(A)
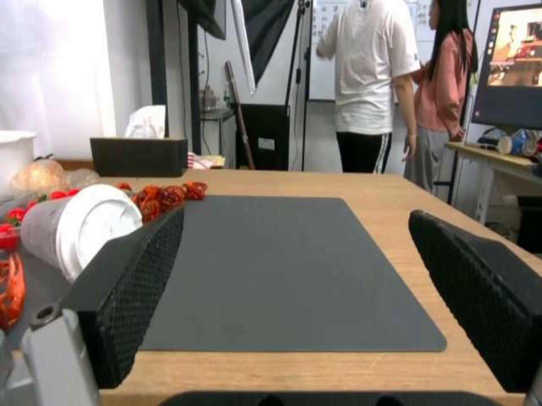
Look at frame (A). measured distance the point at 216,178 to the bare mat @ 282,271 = 0.46 m
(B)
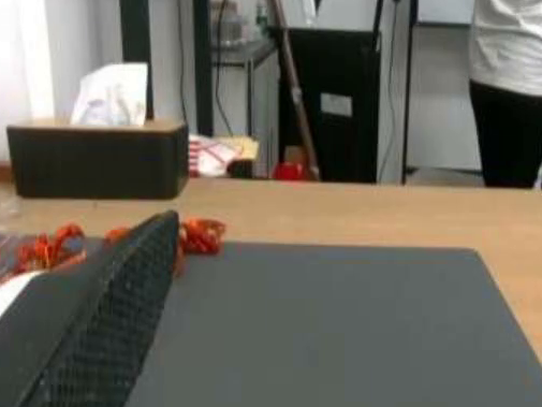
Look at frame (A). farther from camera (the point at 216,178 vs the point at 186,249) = The point at 216,178
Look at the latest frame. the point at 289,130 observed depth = 2.94 m
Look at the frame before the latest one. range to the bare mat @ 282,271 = 0.35 m
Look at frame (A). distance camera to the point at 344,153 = 1.80 m
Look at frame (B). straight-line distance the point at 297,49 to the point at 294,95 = 0.18 m
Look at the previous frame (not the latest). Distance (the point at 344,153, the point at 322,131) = 1.12 m
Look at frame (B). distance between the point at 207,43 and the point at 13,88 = 0.69 m
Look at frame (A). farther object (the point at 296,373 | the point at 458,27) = The point at 458,27
